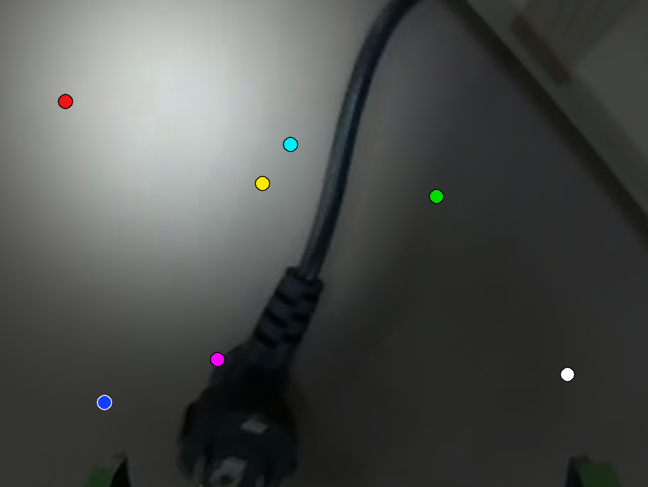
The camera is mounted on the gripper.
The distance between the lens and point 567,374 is 23.6 centimetres.
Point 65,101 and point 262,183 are 7.6 centimetres apart.
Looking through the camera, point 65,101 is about 25.5 centimetres away.
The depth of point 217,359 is 24.8 centimetres.
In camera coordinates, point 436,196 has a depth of 24.2 centimetres.
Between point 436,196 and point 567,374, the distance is 7.0 centimetres.
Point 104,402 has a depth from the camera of 25.2 centimetres.
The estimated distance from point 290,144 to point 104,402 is 10.6 centimetres.
